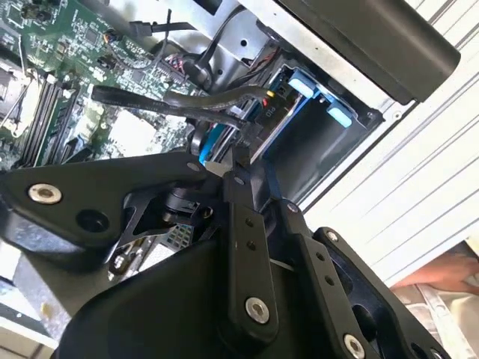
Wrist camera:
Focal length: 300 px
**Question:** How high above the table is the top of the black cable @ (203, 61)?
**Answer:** Approximately 99 mm

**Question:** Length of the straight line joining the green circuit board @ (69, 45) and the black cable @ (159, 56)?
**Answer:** Approximately 102 mm

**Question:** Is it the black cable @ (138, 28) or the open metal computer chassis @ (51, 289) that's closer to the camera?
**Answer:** The open metal computer chassis

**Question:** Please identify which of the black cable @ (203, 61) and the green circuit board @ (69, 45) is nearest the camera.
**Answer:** The black cable

